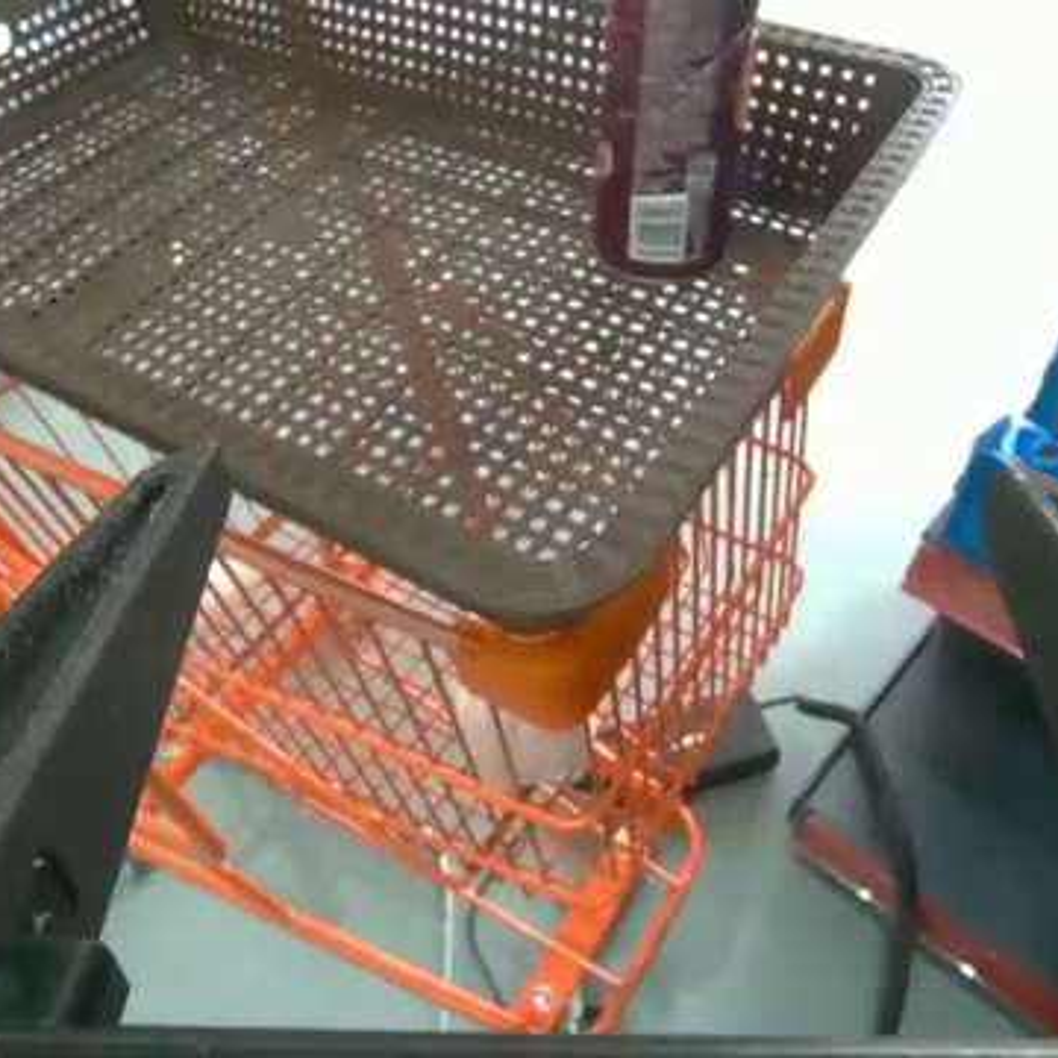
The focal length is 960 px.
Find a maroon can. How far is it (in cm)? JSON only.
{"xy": [659, 130], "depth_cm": 39.5}
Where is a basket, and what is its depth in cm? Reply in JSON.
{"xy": [174, 265], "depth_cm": 48.8}
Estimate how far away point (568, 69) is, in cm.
52.3
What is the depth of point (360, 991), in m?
1.01
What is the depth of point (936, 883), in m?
1.03
